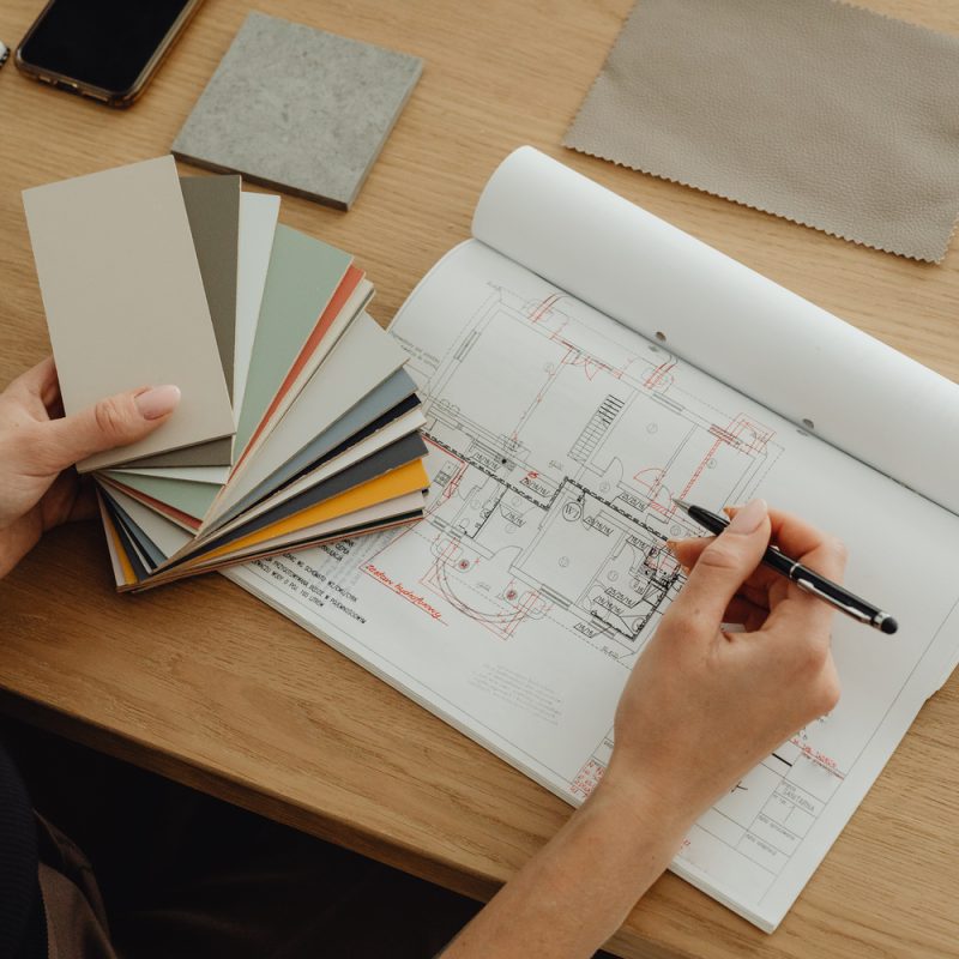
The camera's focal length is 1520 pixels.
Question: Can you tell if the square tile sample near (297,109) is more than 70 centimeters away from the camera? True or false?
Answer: True

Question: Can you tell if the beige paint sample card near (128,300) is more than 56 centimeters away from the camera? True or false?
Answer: True

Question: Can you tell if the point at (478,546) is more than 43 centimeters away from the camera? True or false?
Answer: True

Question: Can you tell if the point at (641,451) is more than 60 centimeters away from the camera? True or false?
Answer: True

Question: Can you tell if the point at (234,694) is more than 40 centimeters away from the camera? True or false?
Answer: True

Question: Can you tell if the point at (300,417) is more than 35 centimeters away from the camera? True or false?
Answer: True

